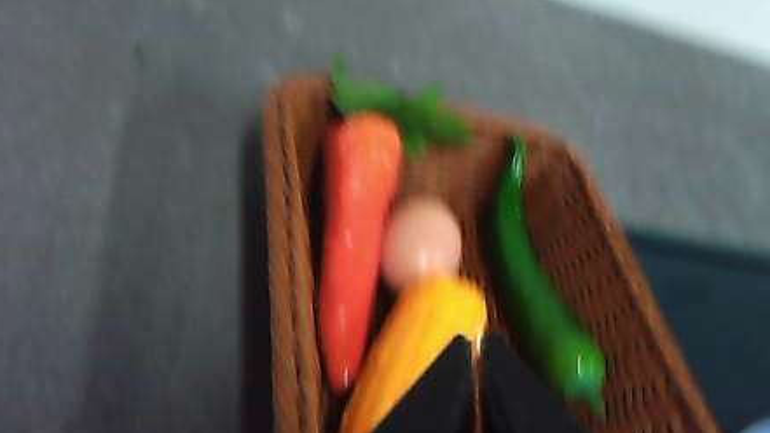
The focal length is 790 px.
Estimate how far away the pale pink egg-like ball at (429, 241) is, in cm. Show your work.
Physical size ≈ 4.0 cm
Opposite edges: (383, 249), (459, 236)
Apparent size = sqrt((459 - 383)^2 + (249 - 236)^2) = 77 px
Distance from the camera = focal length * physical size / apparent size = 790 * 4.0 / 77 = 41.0 cm
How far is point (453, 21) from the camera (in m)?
0.694
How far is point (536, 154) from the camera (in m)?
0.491
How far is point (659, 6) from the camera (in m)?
0.880
